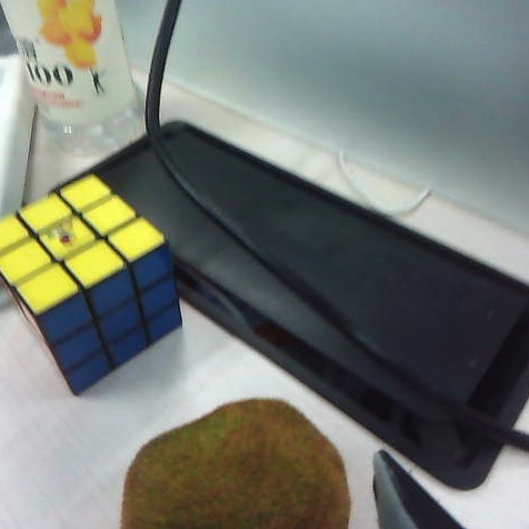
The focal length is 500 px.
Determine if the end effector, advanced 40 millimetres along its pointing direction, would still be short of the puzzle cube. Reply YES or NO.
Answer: YES
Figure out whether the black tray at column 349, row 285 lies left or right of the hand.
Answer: right
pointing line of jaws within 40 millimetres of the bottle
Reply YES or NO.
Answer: NO
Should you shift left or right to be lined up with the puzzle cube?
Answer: left
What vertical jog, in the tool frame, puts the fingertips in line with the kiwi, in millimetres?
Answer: 40 millimetres down
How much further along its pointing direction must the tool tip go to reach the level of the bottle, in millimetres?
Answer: 238 millimetres
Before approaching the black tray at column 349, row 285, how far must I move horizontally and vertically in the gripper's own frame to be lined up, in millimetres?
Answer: 66 millimetres to the right, 53 millimetres down
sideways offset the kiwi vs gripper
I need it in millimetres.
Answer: 13 millimetres to the right
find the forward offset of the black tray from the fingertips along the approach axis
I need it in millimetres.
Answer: 137 millimetres
